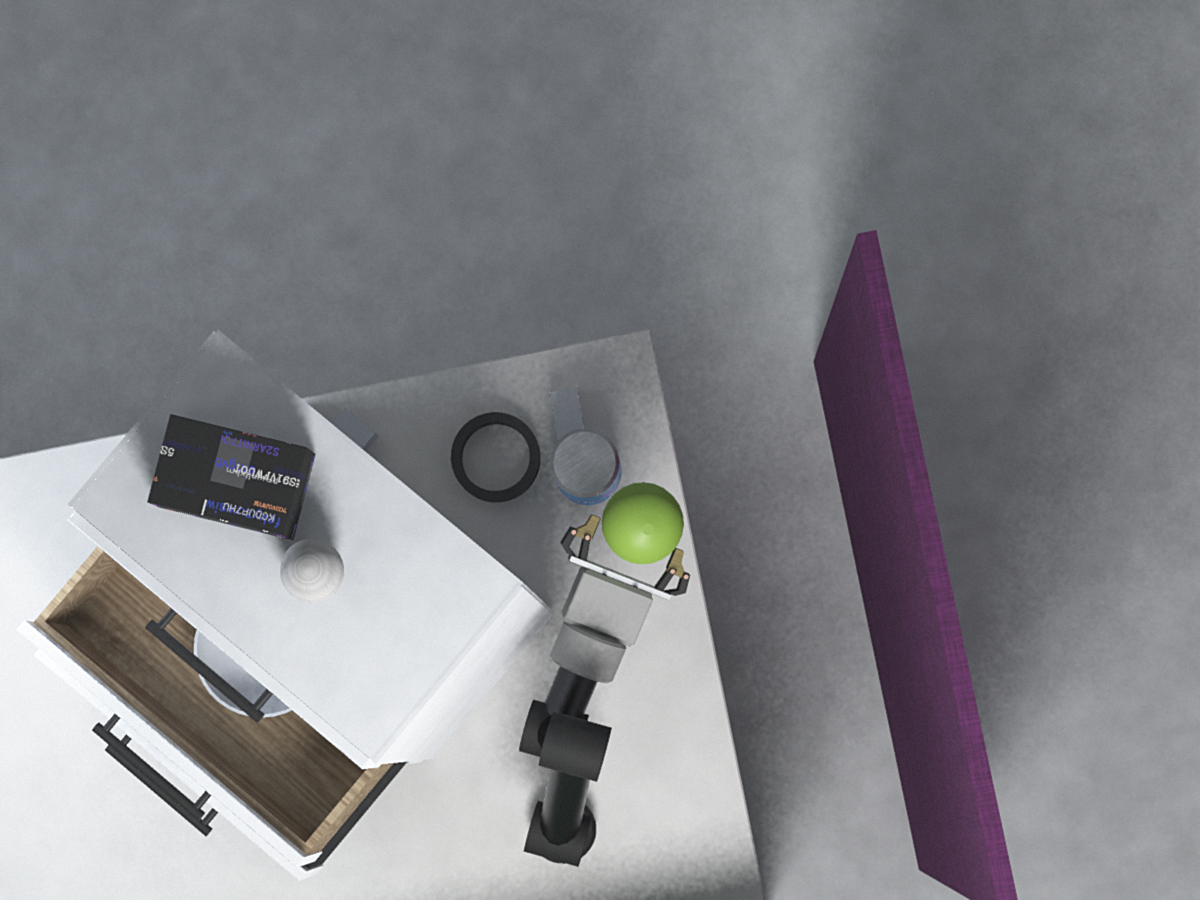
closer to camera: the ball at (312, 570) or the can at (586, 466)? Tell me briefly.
The ball, I think.
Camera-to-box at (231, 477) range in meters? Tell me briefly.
Approximately 2.41 metres.
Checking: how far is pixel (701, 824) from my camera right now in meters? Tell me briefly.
Estimated at 2.99 metres.
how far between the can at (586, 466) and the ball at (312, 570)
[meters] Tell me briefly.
Close to 0.57 metres.
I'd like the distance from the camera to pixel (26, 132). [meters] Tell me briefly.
Approximately 3.76 metres.
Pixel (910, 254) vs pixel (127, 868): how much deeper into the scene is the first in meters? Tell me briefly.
Estimated 0.71 metres.
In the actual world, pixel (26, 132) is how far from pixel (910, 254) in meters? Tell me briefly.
Somewhere around 1.22 metres.
